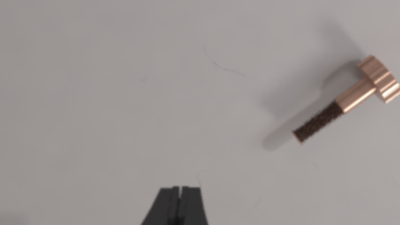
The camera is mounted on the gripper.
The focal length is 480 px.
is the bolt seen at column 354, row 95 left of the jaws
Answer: no
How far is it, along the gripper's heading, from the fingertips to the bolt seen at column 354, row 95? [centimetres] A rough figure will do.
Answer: Around 8 cm forward.
